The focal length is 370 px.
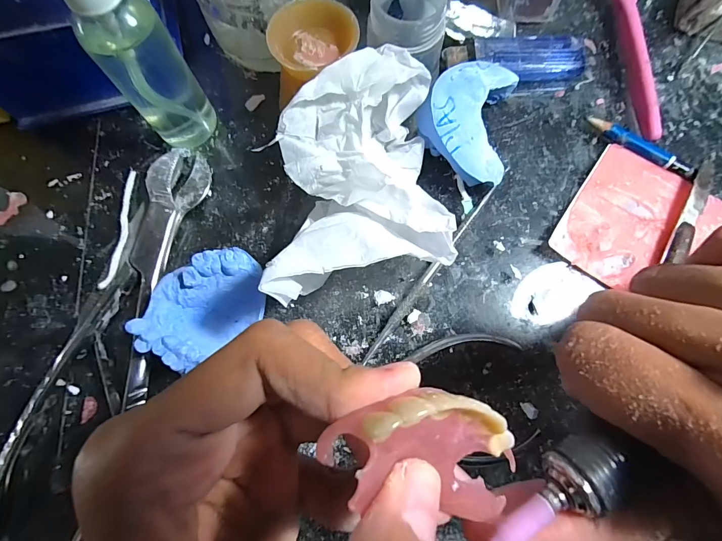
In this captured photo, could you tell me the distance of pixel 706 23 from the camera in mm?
219

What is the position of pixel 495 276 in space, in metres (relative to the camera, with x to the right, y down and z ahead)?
(0.070, 0.003, 0.191)

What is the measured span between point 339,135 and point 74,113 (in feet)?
0.550

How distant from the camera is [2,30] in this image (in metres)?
0.169

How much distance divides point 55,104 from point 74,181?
0.148ft

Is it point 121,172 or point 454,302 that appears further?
point 121,172

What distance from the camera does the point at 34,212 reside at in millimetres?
206

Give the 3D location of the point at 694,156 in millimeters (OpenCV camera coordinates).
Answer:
(188, -64, 207)

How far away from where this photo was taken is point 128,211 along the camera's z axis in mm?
204

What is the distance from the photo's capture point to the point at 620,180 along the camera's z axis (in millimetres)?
200

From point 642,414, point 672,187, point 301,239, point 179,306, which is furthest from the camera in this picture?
point 672,187

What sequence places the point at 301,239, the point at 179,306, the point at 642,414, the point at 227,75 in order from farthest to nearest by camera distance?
1. the point at 227,75
2. the point at 179,306
3. the point at 301,239
4. the point at 642,414

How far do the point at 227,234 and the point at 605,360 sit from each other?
179 millimetres

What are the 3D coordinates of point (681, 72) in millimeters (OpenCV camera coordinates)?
(190, -118, 219)

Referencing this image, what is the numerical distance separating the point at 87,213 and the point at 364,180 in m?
0.163

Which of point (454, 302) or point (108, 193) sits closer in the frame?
point (454, 302)

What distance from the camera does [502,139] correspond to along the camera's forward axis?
0.212 m

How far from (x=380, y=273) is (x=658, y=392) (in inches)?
5.04

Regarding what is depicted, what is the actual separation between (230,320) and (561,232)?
176mm

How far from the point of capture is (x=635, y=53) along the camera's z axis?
21.1 centimetres

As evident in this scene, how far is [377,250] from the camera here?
0.496 ft

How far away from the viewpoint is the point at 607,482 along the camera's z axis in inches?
3.27
